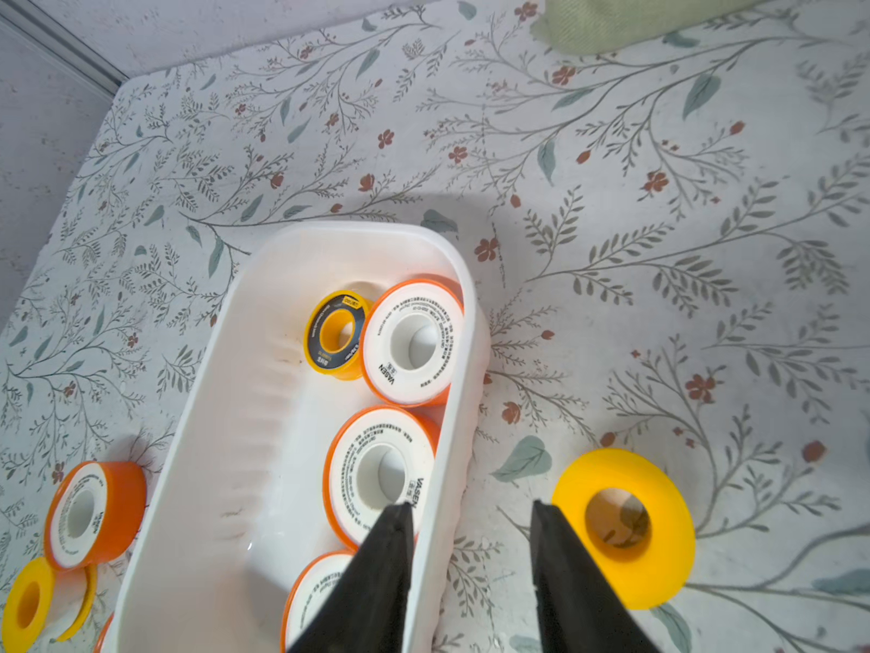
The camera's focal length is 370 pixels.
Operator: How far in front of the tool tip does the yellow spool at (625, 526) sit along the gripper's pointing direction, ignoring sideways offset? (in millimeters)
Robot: 56
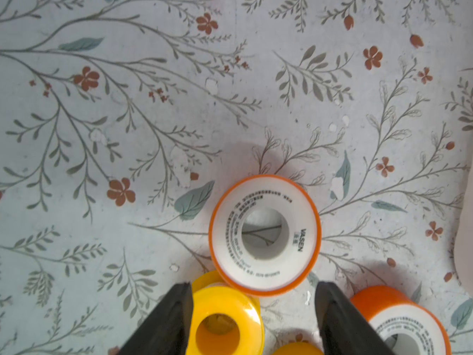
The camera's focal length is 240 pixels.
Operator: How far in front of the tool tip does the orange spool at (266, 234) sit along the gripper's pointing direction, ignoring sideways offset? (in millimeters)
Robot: 67
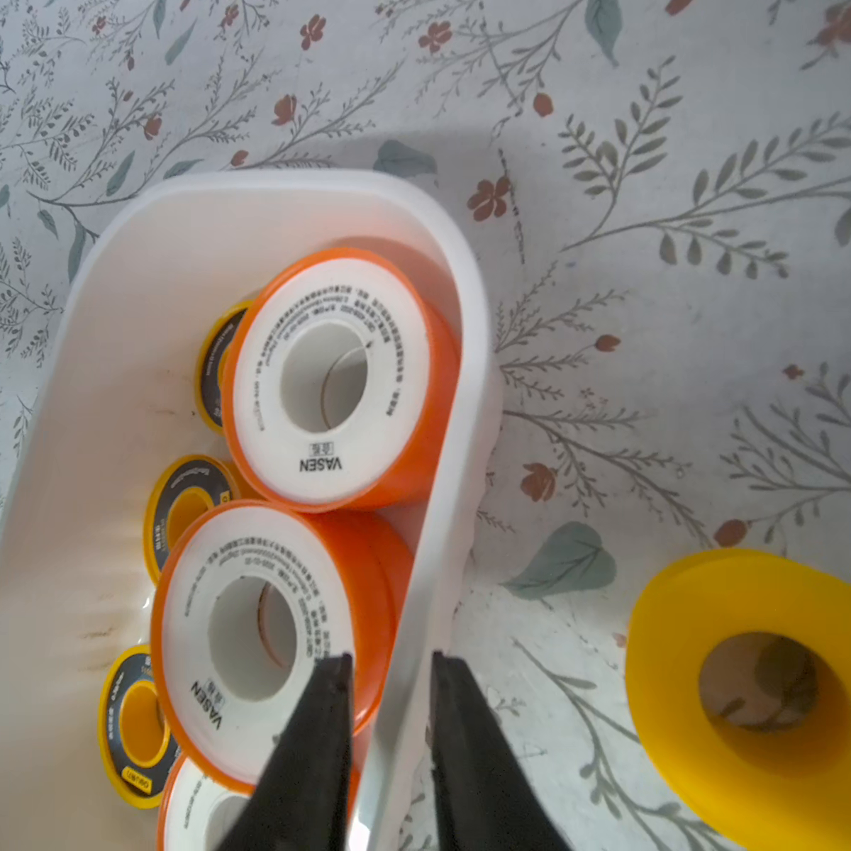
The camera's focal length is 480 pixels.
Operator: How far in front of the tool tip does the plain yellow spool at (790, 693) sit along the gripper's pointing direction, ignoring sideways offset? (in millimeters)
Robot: 17
